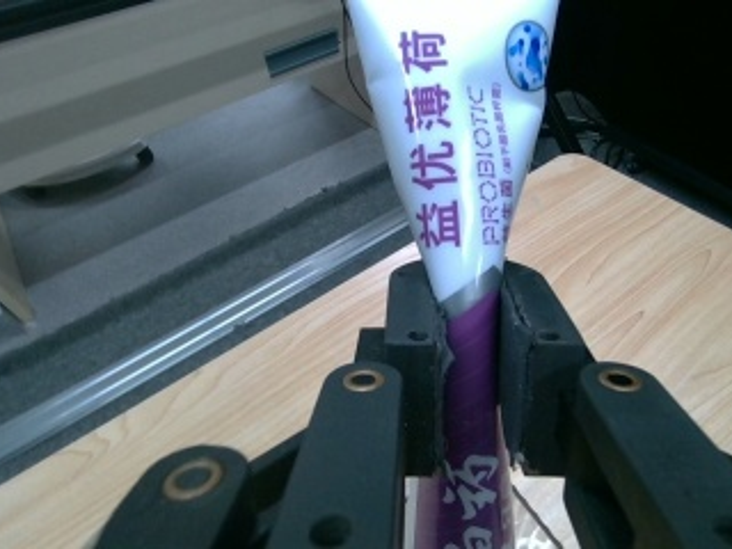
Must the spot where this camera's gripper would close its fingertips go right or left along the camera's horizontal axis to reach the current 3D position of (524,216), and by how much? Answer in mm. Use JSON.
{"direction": "right", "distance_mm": 129}

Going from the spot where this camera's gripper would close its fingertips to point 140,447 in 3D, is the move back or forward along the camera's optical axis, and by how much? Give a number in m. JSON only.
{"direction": "forward", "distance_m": 0.241}

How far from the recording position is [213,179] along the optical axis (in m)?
1.683

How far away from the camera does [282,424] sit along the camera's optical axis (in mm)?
347

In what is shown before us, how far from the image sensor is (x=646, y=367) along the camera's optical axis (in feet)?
1.086

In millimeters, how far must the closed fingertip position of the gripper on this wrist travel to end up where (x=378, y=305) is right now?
296

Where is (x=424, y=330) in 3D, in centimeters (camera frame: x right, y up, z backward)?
(1.0, -0.9, -8.0)

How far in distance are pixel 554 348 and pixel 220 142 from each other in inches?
75.41

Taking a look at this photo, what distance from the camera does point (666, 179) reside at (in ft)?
4.216

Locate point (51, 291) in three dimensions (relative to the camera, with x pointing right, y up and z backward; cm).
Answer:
(-84.7, -4.6, -142.2)

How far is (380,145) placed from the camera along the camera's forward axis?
66.79 inches

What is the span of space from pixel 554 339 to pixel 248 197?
1.587m

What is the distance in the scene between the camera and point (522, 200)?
1.542 feet

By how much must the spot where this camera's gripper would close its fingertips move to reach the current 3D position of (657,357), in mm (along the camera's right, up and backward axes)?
(187, -52, -222)

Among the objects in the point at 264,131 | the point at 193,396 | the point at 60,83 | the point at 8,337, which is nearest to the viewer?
the point at 193,396

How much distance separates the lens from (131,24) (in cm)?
110.7

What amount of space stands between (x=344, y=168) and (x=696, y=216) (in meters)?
1.301

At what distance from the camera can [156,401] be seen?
375 mm

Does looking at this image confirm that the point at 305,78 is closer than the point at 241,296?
No

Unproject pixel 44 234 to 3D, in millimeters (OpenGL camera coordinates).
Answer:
(-976, 123, -1605)

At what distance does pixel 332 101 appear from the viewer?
76.48 inches

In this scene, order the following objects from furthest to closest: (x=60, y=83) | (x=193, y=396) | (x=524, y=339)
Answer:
(x=60, y=83) → (x=193, y=396) → (x=524, y=339)

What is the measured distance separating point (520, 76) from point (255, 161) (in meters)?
1.722

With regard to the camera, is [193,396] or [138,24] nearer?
[193,396]

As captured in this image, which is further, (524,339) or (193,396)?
(193,396)

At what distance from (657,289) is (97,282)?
1.420 metres

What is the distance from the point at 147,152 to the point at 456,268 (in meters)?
1.951
